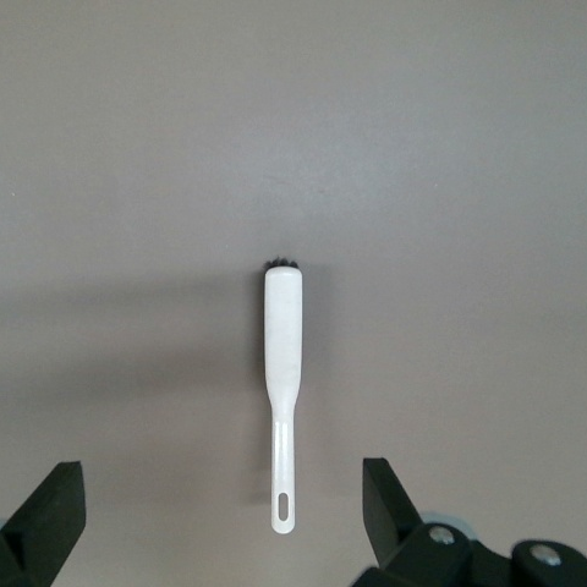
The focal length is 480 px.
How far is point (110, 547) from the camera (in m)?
0.585
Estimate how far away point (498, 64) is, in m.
0.495
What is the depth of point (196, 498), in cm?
57.6
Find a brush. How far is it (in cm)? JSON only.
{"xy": [284, 356], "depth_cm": 49.5}
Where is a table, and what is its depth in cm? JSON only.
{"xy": [221, 479], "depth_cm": 57.3}
